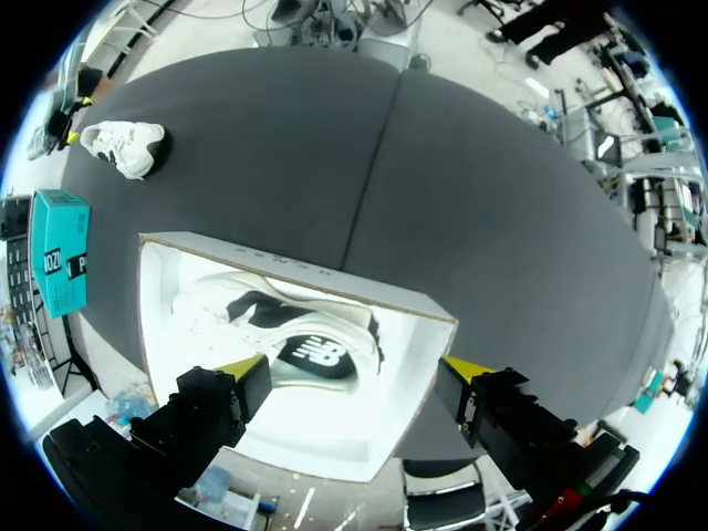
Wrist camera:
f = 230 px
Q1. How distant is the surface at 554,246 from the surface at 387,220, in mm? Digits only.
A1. 309

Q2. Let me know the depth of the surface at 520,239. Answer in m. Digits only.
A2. 0.296

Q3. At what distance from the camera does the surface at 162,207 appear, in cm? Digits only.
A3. 28.4

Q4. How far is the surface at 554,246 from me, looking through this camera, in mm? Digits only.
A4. 297

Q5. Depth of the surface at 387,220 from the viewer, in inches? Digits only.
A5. 11.5

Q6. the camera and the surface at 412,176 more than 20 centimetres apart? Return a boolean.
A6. True

